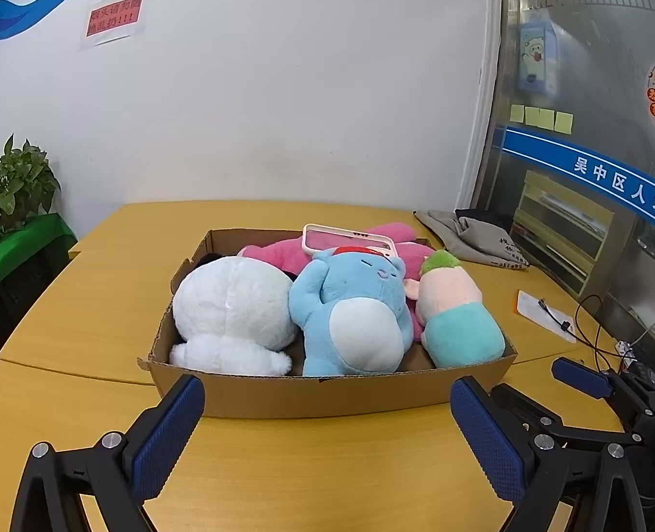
Give the pixel coordinates of a blue plush. Return JSON.
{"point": [356, 317]}
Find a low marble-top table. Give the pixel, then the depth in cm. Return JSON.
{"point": null, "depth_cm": null}
Not the pixel distance, the real one: how far is the point at <490, 508> from the shallow corrugated cardboard box seen at <332, 395> in cm? Return JSON.
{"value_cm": 23.2}
Of the point at <568, 242> and the green-tufted plush, which has the smaller depth? Return JSON.
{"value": "green-tufted plush"}
Point to a pink plush, then give the depth in cm. Return JSON.
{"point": [284, 249], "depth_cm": 51.2}
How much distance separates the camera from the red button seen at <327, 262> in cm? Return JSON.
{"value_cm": null}
